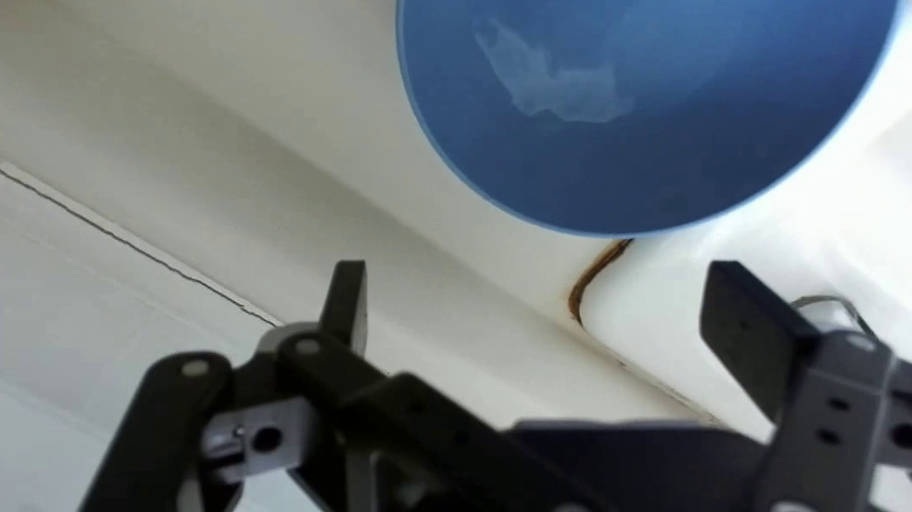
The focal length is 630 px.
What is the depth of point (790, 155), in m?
0.244
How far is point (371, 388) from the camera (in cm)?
9.6
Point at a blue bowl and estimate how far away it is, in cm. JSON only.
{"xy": [643, 35], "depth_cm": 28.1}
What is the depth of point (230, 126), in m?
0.325
